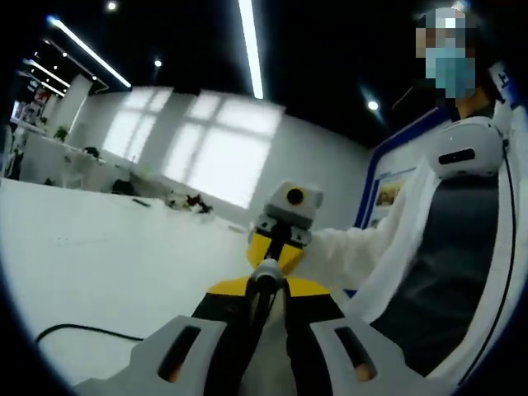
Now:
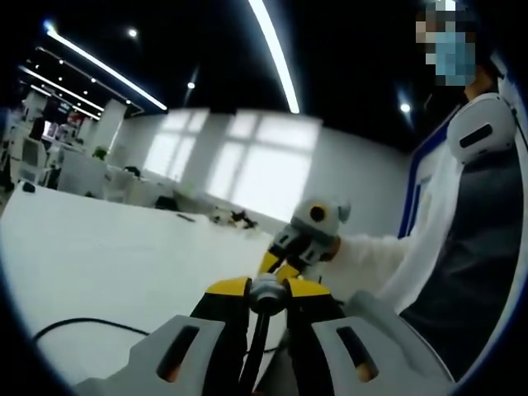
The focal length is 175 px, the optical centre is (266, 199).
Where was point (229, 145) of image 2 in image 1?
[189, 127]
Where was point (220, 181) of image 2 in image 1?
[178, 164]
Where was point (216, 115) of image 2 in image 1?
[178, 95]
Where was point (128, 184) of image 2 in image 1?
[86, 166]
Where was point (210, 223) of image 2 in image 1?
[166, 208]
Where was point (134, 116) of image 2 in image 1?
[97, 93]
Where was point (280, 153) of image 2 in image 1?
[239, 138]
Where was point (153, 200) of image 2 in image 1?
[110, 183]
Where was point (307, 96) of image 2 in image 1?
[273, 84]
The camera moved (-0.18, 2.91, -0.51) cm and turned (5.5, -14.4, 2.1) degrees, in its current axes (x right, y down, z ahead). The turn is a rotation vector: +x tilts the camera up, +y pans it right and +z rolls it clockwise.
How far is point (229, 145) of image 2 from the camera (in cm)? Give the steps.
Match in image 1: (189, 127)
Lens distortion: too large to triangulate
Estimated depth ≈ 302.2 cm
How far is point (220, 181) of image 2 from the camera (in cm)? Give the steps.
Match in image 1: (178, 164)
Lens distortion: too large to triangulate
Estimated depth ≈ 297.4 cm
